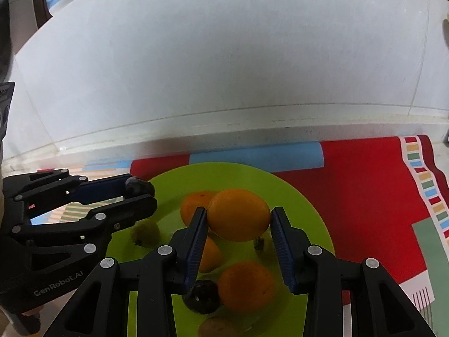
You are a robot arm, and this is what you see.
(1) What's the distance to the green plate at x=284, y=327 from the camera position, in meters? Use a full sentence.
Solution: In camera coordinates, the green plate at x=284, y=327 has a depth of 0.101 meters.
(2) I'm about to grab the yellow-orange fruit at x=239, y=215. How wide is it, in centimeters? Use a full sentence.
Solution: The yellow-orange fruit at x=239, y=215 measures 3.5 centimeters across.
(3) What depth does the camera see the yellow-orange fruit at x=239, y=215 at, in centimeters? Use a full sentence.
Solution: Seen from the camera, the yellow-orange fruit at x=239, y=215 lies at a depth of 10.5 centimeters.
